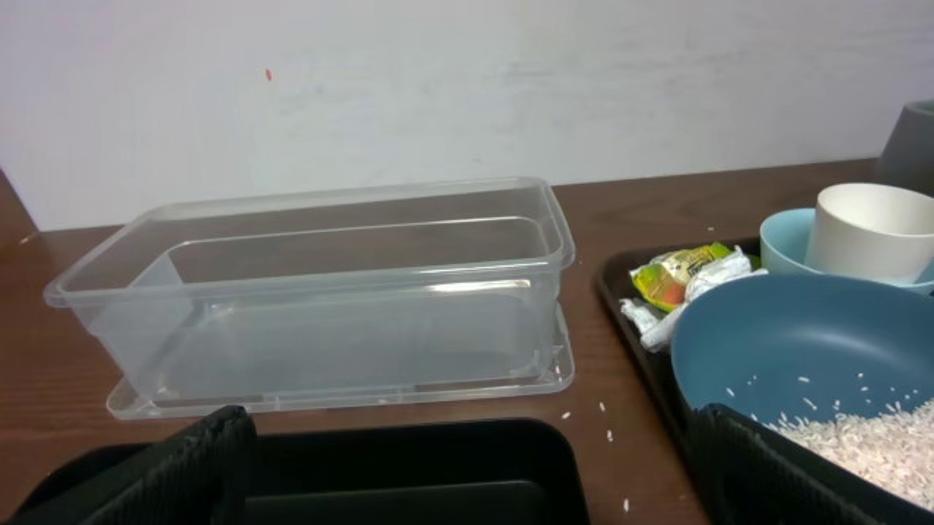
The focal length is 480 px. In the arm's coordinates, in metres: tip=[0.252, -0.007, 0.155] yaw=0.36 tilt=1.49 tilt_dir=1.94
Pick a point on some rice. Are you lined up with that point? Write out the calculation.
Rice: pixel (880, 446)
Spot straight below the gripper: below the image
Offset right in the image ~ 0.215 m
Offset up in the image ~ 0.105 m
Image right, in the arm's axes = (cos(yaw), sin(yaw)) = (cos(0.36), sin(0.36)) = (0.936, 0.352)
Image up, in the arm's axes = (-sin(yaw), cos(yaw)) = (-0.352, 0.936)
Move = offset right * image right + offset up * image up = 0.215 * (0.936, 0.352) + 0.105 * (-0.352, 0.936) = (0.164, 0.174) m
Goal = tip + move = (0.252, -0.007) + (0.164, 0.174) = (0.416, 0.167) m
Distance to move = sqrt(0.164**2 + 0.174**2) = 0.239 m
Lined up (within 0.02 m)? 0.239 >= 0.02, so no
